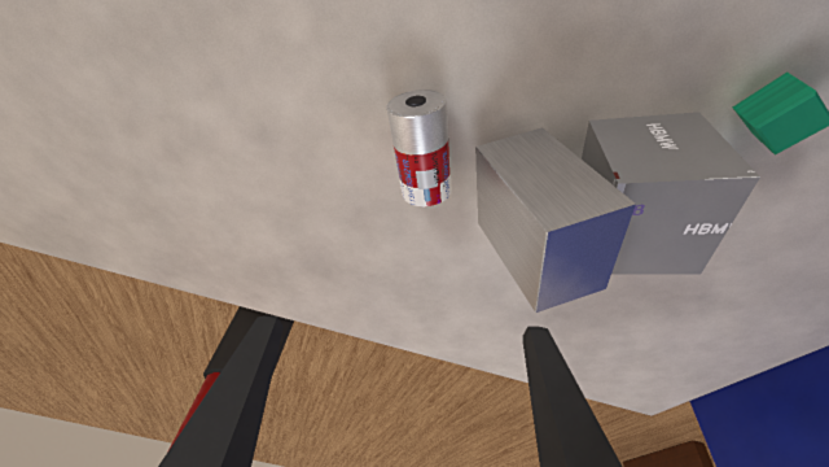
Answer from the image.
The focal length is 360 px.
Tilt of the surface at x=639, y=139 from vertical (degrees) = 0 degrees
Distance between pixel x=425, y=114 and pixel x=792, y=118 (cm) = 18 cm
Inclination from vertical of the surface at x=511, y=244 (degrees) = 23 degrees
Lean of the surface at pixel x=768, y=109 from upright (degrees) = 1 degree
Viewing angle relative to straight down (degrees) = 45 degrees
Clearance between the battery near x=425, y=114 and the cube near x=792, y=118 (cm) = 15 cm
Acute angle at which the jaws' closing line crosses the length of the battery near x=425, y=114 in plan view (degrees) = 80 degrees
